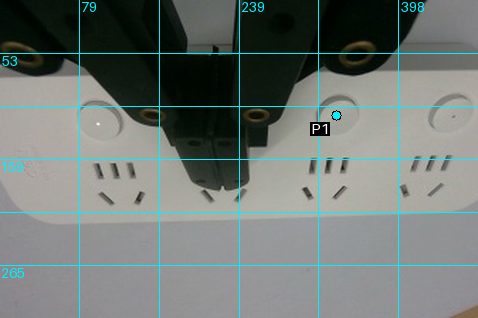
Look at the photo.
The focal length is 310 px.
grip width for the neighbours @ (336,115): 0.5 inches
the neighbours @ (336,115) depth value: 4.3 inches
